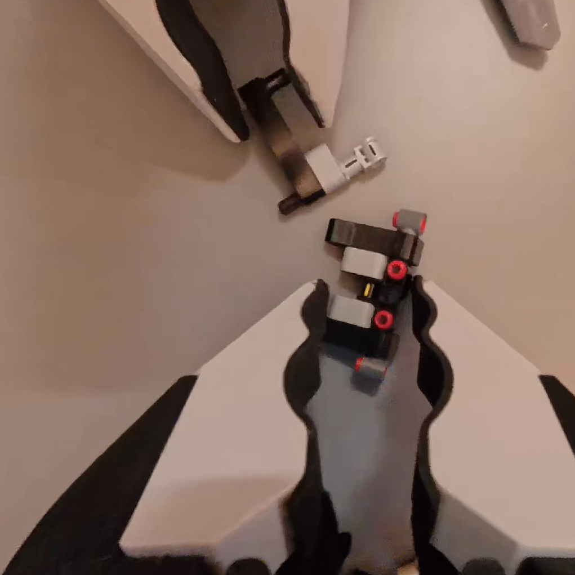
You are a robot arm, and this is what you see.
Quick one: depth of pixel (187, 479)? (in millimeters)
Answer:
Close to 73mm.
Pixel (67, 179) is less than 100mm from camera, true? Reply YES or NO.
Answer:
NO
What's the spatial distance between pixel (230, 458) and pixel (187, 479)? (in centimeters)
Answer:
Just about 0.7cm.
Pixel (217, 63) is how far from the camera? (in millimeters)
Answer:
Roughly 138mm.
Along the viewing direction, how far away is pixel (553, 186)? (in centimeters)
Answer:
Depth: 14.3cm.
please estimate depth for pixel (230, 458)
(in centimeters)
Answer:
Close to 7.6cm.
